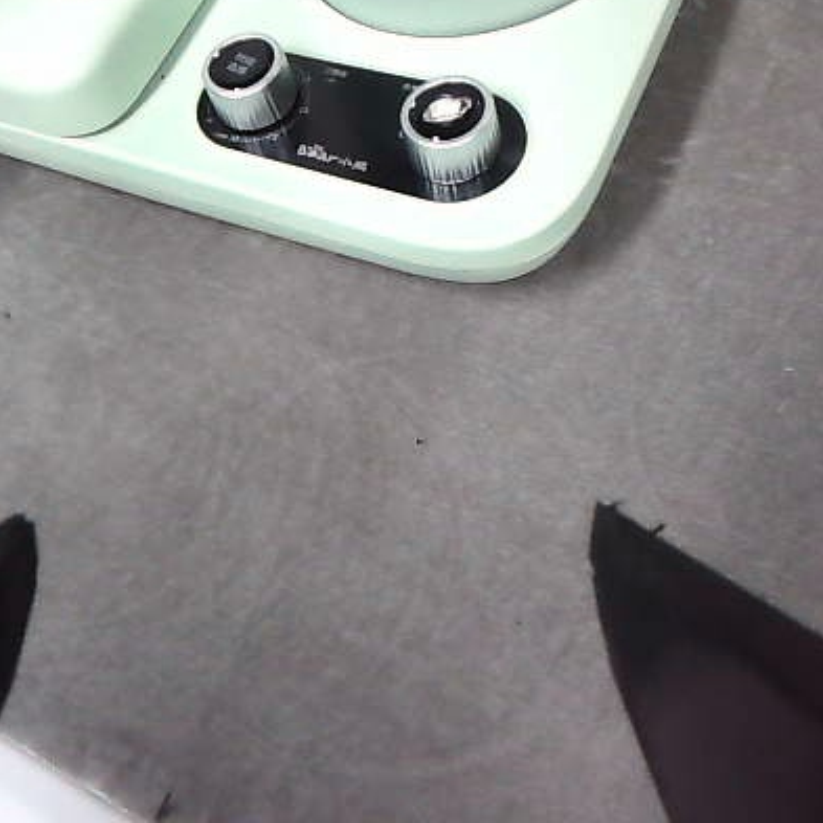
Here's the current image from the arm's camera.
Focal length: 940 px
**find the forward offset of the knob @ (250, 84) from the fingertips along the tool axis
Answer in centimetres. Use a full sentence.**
The remaining forward travel before the fingers are even with the knob @ (250, 84) is 25.9 centimetres.

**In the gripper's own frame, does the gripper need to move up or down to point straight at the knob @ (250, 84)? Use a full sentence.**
To aim directly at the knob @ (250, 84), the end effector must shift, in its own frame, up.

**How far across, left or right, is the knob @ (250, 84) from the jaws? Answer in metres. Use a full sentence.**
I need to move sideways to line up with the knob @ (250, 84), and the move is 0.024 metres left.

